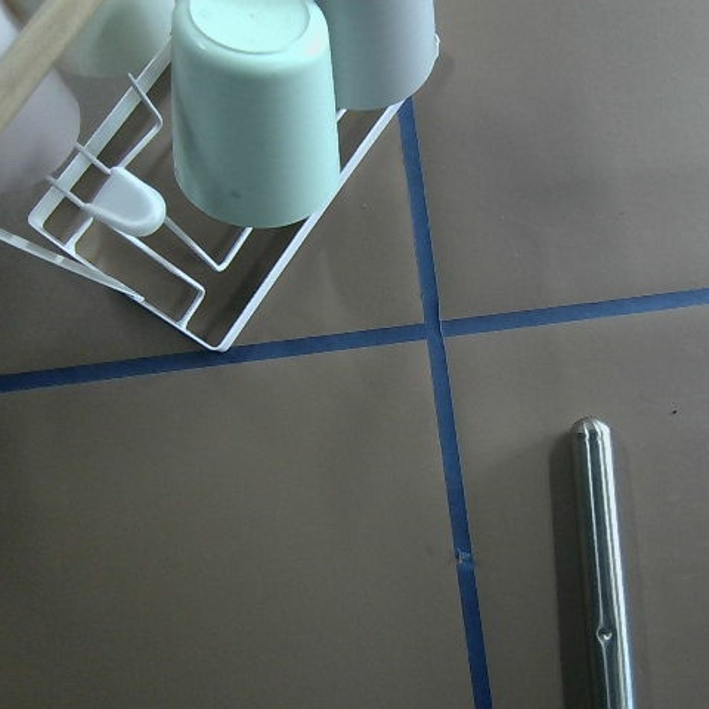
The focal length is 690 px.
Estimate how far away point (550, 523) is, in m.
0.399
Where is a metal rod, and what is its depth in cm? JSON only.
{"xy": [609, 631], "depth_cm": 37.8}
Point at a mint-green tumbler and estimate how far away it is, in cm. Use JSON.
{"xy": [251, 62], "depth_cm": 25.0}
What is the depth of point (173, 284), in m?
0.397
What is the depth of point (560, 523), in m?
0.400
